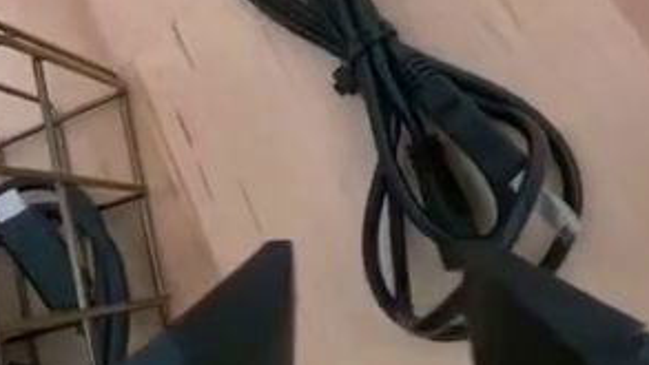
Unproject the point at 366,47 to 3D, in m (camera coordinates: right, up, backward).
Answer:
(0.009, 0.030, -0.158)

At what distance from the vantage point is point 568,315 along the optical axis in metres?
0.08

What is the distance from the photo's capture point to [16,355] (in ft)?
0.68

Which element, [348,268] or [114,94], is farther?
[114,94]

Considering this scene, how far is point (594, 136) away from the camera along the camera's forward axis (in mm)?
147

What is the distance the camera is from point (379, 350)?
16.7 cm

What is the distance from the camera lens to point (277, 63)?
17.9 centimetres

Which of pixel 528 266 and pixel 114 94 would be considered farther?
pixel 114 94

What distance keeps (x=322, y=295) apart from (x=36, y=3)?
12.8 centimetres

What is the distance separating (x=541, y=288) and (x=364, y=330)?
85 millimetres

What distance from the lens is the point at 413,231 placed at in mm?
161

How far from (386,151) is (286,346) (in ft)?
0.23

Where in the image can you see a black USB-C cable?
[390,94]

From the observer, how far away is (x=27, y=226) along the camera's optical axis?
0.606 ft

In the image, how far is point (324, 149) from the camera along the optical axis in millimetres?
173

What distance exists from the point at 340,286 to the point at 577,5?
3.22 inches

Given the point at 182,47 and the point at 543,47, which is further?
the point at 182,47

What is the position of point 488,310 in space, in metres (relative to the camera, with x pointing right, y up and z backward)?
(0.022, -0.017, -0.097)
